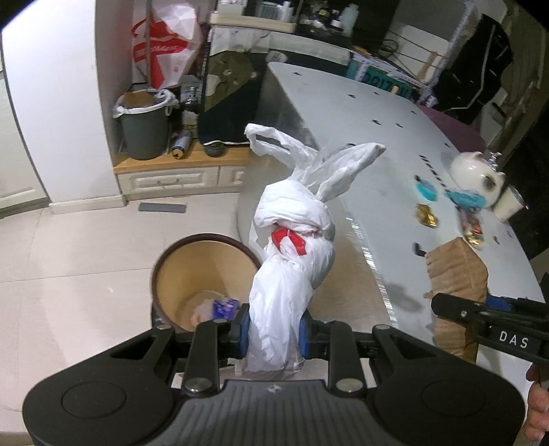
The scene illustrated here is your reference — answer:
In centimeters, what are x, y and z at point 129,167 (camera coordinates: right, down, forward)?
(-64.9, -37.4, 97.7)

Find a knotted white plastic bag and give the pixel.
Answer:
(295, 237)

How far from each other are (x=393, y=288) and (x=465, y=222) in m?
0.302

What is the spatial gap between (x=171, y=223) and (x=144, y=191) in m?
0.223

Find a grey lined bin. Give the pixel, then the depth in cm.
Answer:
[143, 130], 87.5 cm

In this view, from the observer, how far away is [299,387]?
0.197 ft

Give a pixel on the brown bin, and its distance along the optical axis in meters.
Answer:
(205, 274), 0.686 meters

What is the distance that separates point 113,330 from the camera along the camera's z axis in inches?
32.96

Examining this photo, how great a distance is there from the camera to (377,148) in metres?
0.147

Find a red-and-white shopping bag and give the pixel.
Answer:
[161, 41]

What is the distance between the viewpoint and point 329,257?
14.4 centimetres

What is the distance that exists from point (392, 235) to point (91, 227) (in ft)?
4.199

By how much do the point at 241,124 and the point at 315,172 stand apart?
1.058m

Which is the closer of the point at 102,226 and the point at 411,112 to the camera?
the point at 411,112

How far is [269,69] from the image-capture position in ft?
2.208

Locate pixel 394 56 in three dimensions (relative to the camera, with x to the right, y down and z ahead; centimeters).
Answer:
(66.1, -107.4, 99.6)

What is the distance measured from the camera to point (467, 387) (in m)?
0.048

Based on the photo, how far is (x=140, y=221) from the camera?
1.117m

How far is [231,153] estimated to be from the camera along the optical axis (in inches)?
45.01

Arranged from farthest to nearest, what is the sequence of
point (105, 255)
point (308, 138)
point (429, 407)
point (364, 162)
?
point (105, 255), point (308, 138), point (364, 162), point (429, 407)

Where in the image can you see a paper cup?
(507, 206)

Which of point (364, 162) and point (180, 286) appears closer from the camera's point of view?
point (364, 162)
